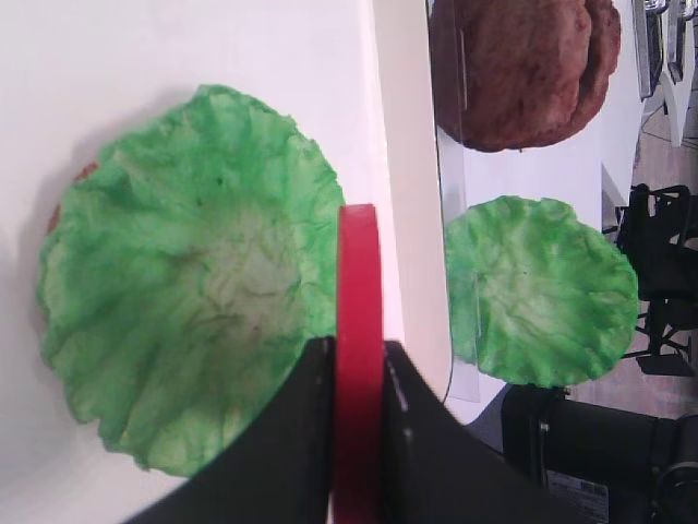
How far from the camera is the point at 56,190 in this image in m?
0.145

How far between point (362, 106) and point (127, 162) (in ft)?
0.450

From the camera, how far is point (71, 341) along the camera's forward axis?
13.0 cm

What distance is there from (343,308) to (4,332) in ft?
0.321

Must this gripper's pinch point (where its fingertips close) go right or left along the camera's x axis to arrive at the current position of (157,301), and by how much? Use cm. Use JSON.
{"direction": "left", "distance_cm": 5.4}

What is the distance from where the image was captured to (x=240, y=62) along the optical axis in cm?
19.2

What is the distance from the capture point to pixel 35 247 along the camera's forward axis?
0.142m

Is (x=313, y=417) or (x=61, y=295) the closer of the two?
(x=313, y=417)

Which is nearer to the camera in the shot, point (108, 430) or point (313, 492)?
point (313, 492)

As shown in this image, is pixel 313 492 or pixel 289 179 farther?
pixel 289 179

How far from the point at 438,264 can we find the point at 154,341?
161 millimetres

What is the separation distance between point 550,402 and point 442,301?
0.247 m

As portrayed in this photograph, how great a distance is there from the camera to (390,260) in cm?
27.7

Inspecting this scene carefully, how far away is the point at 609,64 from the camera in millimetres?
253

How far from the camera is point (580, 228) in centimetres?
28.1

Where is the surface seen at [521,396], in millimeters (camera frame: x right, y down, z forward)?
(147, 136, 462)

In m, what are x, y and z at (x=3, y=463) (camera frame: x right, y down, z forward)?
(-0.090, 0.058, 0.139)

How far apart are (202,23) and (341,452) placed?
0.147 metres

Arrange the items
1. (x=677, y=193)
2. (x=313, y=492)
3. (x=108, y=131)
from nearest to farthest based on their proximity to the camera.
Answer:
(x=313, y=492) < (x=108, y=131) < (x=677, y=193)

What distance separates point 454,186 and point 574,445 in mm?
284

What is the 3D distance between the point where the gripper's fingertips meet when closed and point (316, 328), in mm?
80

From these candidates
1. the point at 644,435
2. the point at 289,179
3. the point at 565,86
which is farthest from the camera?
the point at 644,435

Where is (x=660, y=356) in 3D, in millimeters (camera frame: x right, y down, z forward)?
(1639, 622, 2850)

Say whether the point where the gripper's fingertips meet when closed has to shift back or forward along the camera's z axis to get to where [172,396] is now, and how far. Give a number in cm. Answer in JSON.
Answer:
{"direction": "forward", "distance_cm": 3.2}

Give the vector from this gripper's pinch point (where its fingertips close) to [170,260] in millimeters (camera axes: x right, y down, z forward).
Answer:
(-51, -22, 29)

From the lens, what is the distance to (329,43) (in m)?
0.229

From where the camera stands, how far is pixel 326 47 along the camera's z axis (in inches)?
8.98
